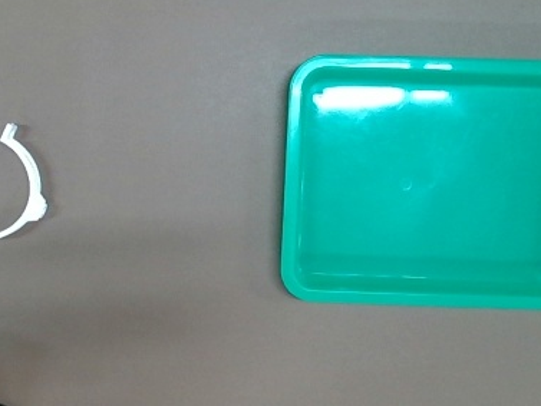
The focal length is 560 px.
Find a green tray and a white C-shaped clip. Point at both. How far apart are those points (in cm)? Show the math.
Green tray: pixel (442, 175), depth ≈ 61.2 cm
White C-shaped clip: pixel (38, 207), depth ≈ 61.8 cm
Difference in the image plane ≈ 45.0 cm
Depth difference = 61.8 - 61.2 = 0.6 cm
Straight-line distance = √(difference in the image plane² + depth difference²) = √(45.0² + 0.6²) = 45.0 cm
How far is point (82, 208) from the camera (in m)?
0.633
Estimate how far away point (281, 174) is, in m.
0.619
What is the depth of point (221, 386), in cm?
65.8
